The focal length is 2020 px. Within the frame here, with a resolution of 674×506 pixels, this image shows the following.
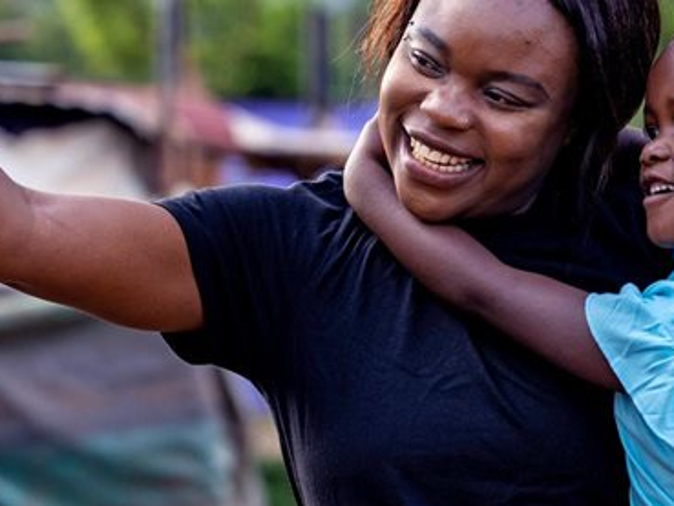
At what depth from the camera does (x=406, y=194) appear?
2356mm

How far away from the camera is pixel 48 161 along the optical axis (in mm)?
10149

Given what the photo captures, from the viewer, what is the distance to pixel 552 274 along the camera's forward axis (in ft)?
7.91

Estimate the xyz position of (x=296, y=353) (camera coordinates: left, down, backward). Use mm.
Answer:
(46, 115, -2308)

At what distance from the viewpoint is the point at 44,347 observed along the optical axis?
25.7 ft

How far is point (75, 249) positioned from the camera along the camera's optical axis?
2.18 m

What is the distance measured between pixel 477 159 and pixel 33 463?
5594 mm

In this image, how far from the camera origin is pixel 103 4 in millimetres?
24951

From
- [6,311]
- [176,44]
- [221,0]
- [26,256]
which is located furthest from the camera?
[221,0]

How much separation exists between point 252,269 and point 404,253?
17 cm

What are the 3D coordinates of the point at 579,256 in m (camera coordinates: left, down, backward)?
(-0.29, 0.00, -2.44)

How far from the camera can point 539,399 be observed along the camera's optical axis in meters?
2.29

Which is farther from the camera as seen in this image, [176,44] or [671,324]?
[176,44]

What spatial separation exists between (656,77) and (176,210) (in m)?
0.61

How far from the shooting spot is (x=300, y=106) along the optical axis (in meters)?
30.1

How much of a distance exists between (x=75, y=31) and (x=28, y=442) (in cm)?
2420

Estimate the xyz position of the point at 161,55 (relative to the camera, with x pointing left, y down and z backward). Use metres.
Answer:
(1.15, -1.29, -13.24)

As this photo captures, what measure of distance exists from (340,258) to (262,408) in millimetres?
14945

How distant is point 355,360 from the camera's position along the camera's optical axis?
228 centimetres

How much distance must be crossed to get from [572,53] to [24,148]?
802 centimetres

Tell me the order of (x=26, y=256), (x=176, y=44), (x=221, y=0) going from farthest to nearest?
(x=221, y=0) > (x=176, y=44) > (x=26, y=256)

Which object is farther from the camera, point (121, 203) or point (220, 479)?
point (220, 479)

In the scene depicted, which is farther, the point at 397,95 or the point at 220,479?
the point at 220,479
